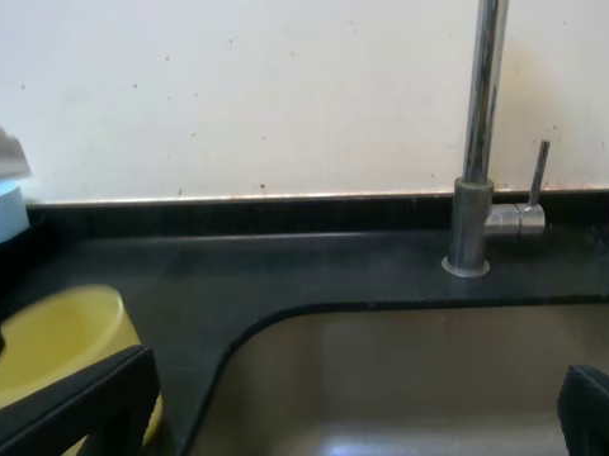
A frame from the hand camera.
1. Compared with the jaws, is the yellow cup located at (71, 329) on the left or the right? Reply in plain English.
To line up with the yellow cup located at (71, 329), the gripper must shift left.
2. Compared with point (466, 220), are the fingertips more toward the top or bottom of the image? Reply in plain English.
The fingertips are nearer the bottom of the image than point (466, 220).
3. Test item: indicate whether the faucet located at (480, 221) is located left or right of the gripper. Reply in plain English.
The side of the gripper that the faucet located at (480, 221) is on is the right.
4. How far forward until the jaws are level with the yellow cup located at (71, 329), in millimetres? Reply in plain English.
The approach-axis offset between the TCP and the yellow cup located at (71, 329) is 88 mm.
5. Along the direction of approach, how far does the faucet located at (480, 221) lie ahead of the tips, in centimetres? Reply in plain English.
In the pointing direction, the distance still to close between the jaws and the faucet located at (480, 221) is 24.0 cm.
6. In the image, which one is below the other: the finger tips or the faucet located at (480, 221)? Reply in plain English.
In the image, the finger tips are below the faucet located at (480, 221).
